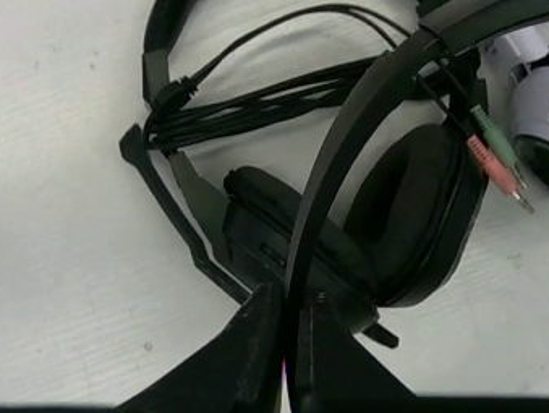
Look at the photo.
<question>What's the distance from my viewpoint to the point at (115, 47)?</question>
<answer>Maybe 31.8 centimetres.</answer>
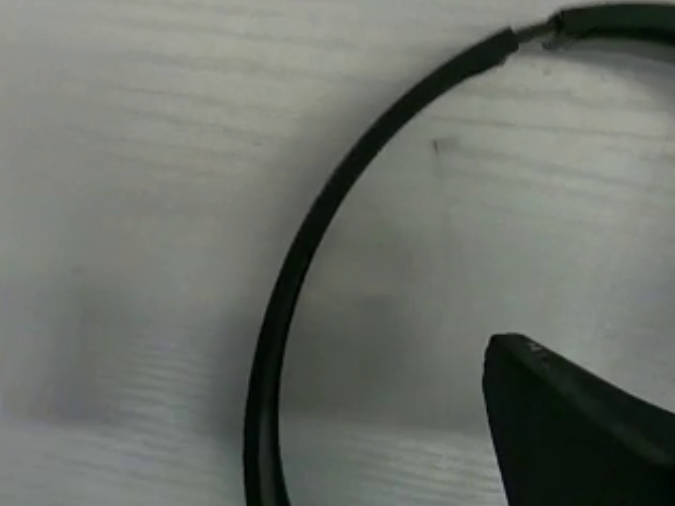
<question>What's the distance from my viewpoint to the point at (603, 277)?</question>
<answer>Maybe 17.7 centimetres.</answer>
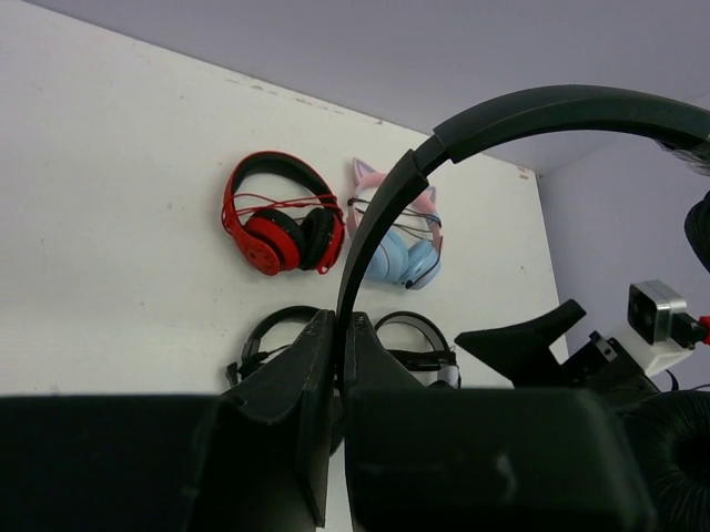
<question>What's the distance from my viewpoint to the point at (462, 285)?</question>
<answer>Maybe 79.4 centimetres.</answer>
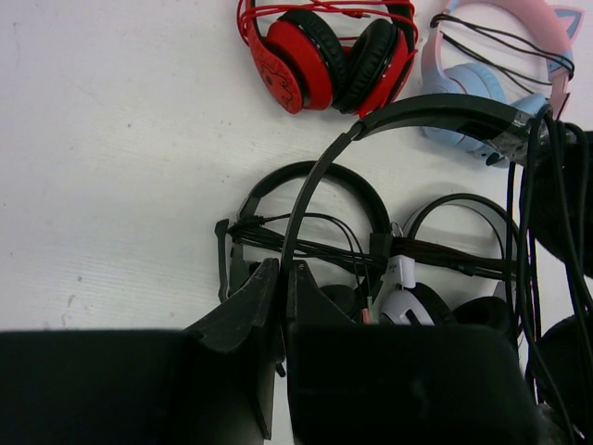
<question>What's the distance from my viewpoint to the point at (347, 178)?</question>
<answer>Maybe 36.1 centimetres.</answer>
